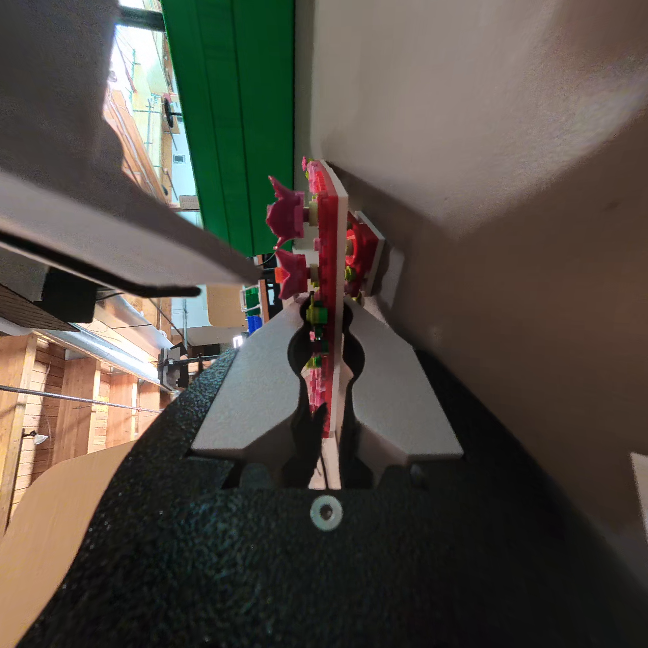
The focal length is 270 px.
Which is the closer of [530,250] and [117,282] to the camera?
[530,250]

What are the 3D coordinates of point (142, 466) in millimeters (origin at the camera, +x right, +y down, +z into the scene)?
(-40, 32, 60)

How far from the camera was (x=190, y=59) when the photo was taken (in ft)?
0.735

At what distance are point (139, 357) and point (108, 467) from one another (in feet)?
17.152

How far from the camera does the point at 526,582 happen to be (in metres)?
0.042

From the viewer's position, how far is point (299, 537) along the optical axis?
1.83 inches

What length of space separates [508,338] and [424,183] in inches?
2.28

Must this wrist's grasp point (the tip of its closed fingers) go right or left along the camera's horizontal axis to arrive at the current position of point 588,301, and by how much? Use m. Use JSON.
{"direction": "right", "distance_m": 0.049}

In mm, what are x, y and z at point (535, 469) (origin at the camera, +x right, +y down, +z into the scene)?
(49, 34, 63)

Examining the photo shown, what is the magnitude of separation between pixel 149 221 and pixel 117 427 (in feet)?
19.975

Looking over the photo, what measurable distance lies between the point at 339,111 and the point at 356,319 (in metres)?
0.131

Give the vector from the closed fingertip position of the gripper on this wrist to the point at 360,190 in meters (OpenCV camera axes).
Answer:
(0.019, -0.054, -0.011)

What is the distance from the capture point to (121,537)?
0.049 m

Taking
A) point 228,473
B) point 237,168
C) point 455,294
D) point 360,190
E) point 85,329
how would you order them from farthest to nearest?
point 85,329
point 237,168
point 360,190
point 455,294
point 228,473

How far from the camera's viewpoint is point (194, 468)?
6.0 cm

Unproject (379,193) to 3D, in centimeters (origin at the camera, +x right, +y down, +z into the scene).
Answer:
(2.5, -5.9, 12.3)

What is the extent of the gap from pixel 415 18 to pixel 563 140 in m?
0.075

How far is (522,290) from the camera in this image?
0.062 metres

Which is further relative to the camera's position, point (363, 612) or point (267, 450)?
point (267, 450)

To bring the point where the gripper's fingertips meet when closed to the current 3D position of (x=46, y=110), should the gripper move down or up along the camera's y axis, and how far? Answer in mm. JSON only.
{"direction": "up", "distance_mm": 22}

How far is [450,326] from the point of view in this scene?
0.087 meters

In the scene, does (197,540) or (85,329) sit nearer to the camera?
(197,540)

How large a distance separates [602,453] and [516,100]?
0.244ft

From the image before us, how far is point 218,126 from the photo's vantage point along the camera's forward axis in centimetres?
25.6

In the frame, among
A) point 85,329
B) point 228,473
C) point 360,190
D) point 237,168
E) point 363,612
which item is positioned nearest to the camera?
point 363,612

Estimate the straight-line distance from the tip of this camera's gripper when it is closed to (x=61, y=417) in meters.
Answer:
5.002

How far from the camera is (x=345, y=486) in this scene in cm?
15.1
